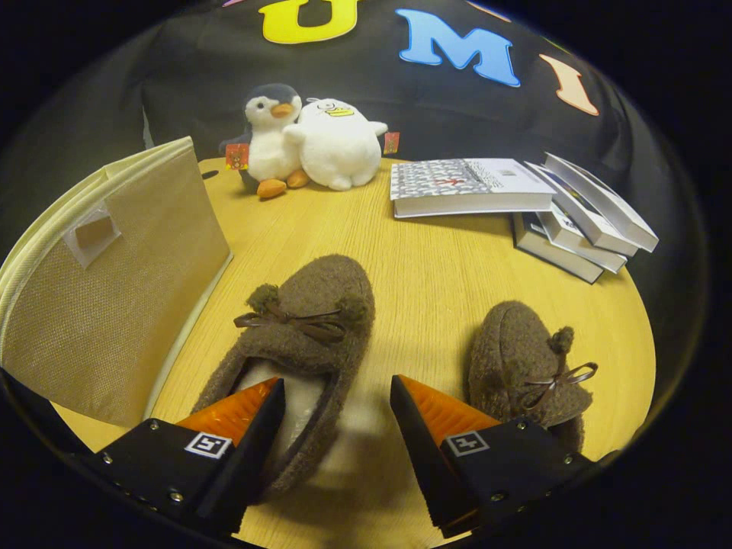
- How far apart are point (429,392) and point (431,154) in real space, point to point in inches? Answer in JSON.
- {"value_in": 27.7}
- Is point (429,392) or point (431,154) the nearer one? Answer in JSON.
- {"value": "point (429,392)"}
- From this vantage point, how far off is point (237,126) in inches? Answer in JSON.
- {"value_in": 22.4}
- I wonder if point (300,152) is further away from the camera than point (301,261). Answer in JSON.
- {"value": true}
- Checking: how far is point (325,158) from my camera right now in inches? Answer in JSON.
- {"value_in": 13.5}
